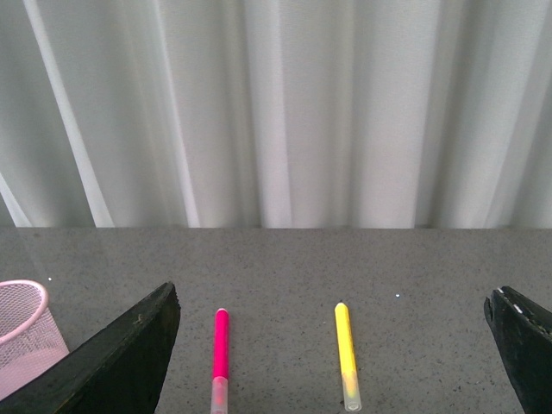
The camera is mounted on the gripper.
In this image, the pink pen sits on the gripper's left.
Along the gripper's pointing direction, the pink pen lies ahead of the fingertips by 10.7 centimeters.
